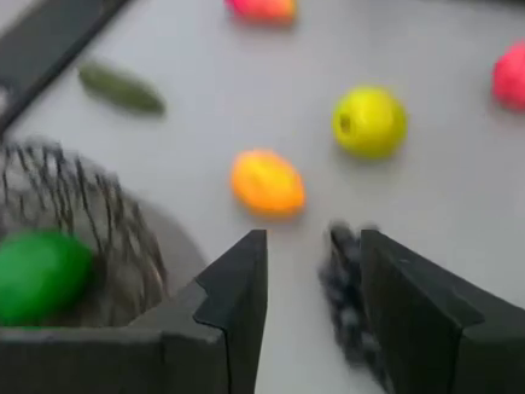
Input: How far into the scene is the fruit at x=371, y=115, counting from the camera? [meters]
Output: approx. 0.374 m
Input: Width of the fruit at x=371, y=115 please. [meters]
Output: approx. 0.073 m
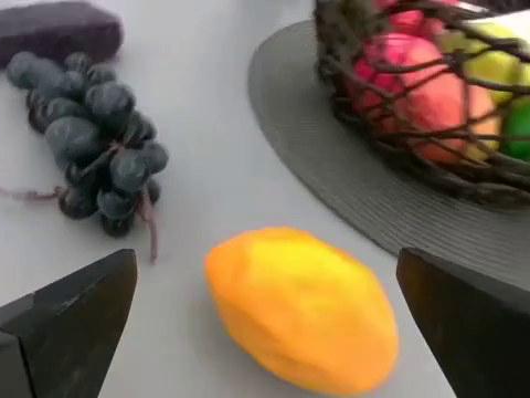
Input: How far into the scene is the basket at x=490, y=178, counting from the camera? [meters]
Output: approx. 0.201 m
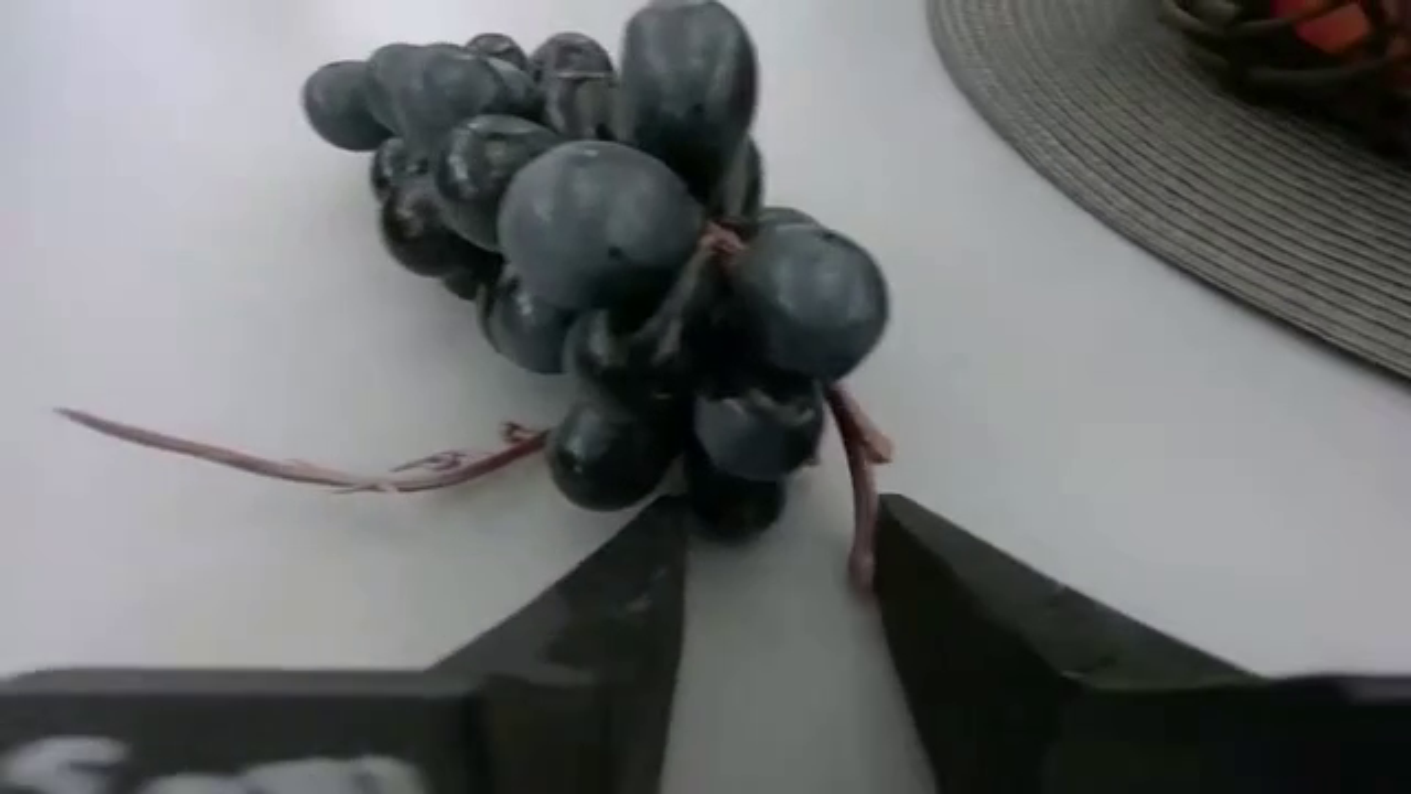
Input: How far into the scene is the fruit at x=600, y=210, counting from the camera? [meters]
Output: approx. 0.080 m
